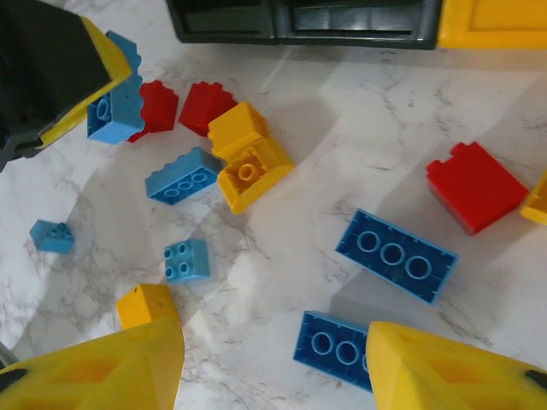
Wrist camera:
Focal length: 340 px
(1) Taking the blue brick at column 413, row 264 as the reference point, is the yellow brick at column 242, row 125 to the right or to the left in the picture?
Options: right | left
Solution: left
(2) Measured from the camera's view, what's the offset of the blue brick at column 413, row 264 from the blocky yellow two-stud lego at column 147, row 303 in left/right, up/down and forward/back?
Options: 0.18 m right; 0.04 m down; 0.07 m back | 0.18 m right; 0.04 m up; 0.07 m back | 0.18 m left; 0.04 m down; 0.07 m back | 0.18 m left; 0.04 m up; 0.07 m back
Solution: 0.18 m right; 0.04 m up; 0.07 m back
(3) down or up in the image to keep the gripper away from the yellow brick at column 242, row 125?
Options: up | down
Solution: down
